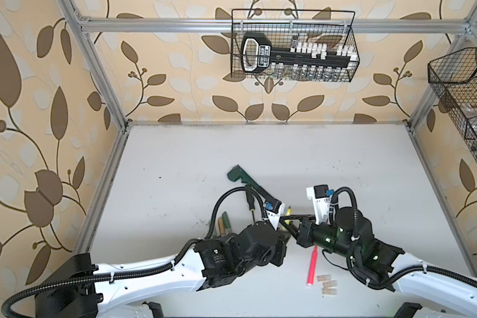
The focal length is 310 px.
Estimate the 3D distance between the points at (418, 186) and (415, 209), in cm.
9.8
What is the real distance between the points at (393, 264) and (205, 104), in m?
0.86
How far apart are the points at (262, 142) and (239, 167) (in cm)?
22.4
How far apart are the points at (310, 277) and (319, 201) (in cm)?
25.7
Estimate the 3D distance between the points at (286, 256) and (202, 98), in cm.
70.9
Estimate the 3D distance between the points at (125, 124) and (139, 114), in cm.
7.8
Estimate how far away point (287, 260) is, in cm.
87.7
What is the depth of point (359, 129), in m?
1.21
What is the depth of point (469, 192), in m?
0.96
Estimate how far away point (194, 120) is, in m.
1.26
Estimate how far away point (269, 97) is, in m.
1.17
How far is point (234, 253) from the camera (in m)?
0.59
